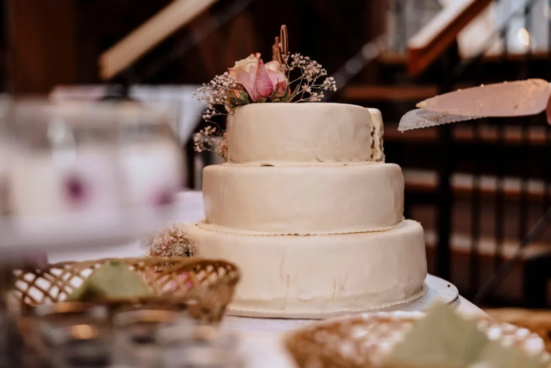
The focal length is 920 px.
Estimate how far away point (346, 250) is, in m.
1.166
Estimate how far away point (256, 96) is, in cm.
123.7
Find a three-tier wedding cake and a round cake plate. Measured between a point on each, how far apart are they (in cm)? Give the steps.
Three-tier wedding cake: at (310, 212), depth ≈ 117.5 cm
Round cake plate: at (291, 324), depth ≈ 111.1 cm
Difference across the image ≈ 13.6 cm
Depth difference = 117.5 − 111.1 = 6.4 cm
Straight-line distance = √(difference across the image² + depth difference²) = √(13.6² + 6.4²) = 15.0 cm
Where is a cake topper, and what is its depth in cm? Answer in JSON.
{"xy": [259, 88], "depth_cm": 122.4}
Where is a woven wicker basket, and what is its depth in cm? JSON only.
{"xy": [154, 272], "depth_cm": 100.9}
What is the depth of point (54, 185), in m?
0.710
